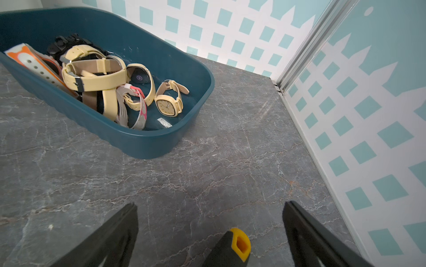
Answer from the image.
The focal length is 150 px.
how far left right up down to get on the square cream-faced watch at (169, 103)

60 millimeters left, then 24 millimeters up

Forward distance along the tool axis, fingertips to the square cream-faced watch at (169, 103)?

~144 millimeters

